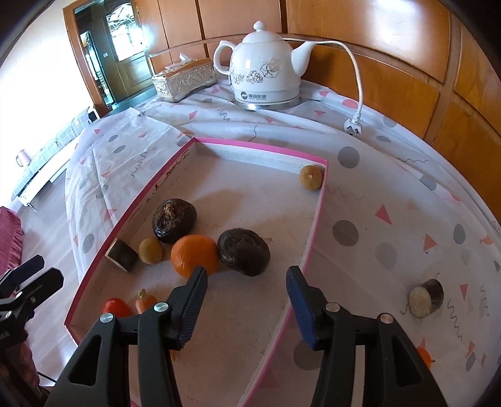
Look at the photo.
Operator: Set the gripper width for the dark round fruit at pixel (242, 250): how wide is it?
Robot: around 4.3 cm
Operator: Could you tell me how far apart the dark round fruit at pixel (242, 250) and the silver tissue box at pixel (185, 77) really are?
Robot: around 53.3 cm
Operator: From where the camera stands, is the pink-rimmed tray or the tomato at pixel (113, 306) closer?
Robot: the tomato
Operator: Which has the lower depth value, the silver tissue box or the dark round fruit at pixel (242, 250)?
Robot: the dark round fruit
